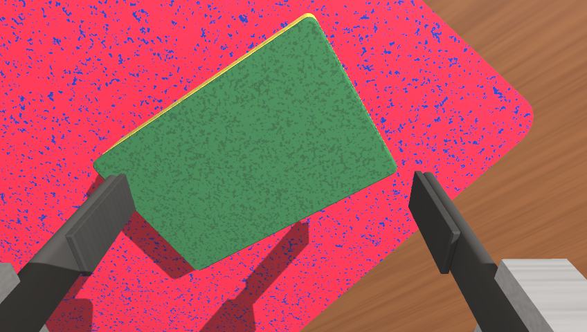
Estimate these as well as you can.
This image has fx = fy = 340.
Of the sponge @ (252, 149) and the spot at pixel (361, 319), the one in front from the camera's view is the sponge @ (252, 149).
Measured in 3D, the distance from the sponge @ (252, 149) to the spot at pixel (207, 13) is 60 mm.
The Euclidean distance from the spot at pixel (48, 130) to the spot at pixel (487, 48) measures 208 mm.
